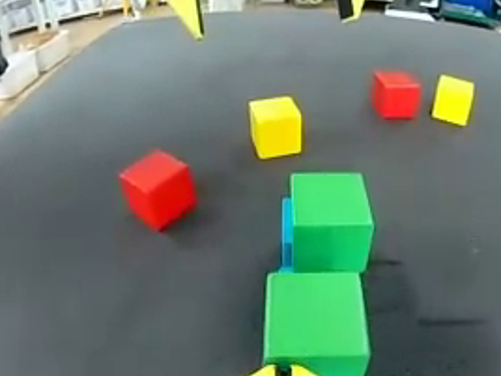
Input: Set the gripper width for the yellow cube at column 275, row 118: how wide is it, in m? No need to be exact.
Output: 0.03
